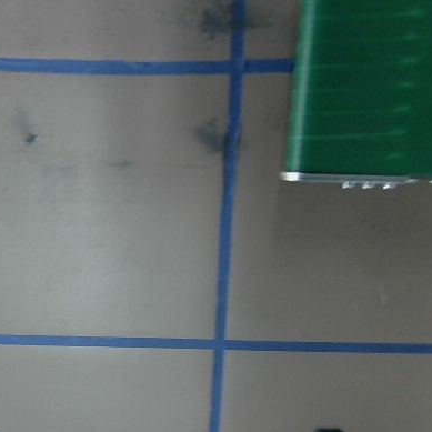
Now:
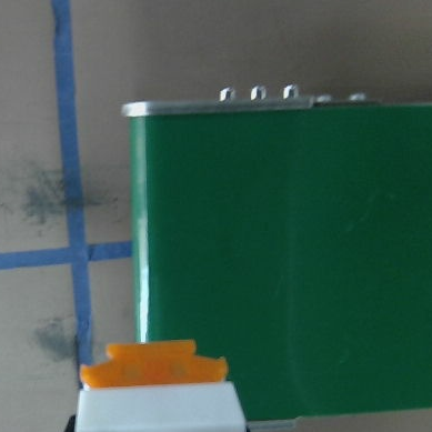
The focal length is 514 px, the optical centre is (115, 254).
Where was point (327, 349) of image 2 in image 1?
out of view
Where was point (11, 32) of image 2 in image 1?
out of view
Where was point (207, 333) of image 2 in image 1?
[348, 102]
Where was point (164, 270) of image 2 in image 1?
[324, 50]
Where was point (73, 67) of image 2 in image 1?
out of view
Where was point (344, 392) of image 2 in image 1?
out of view
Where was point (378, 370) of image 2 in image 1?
out of view
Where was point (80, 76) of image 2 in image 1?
out of view
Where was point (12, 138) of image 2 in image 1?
out of view
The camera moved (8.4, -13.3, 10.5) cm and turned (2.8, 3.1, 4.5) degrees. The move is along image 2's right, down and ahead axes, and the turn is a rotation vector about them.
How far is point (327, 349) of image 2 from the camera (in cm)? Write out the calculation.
Same point in image 1: out of view, so can't triangulate
Depth ≈ 25.1 cm
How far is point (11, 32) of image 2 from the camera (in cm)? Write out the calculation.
Same point in image 1: out of view, so can't triangulate
Depth ≈ 28.0 cm
